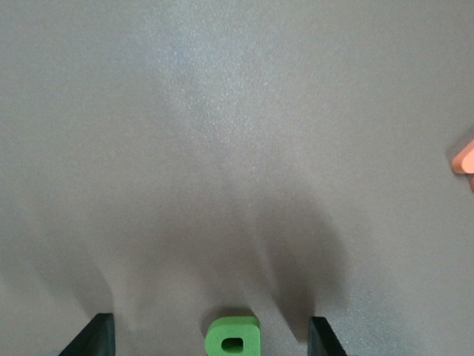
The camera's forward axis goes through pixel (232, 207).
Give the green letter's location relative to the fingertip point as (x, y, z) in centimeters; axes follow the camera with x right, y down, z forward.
1.0, -0.3, -1.4
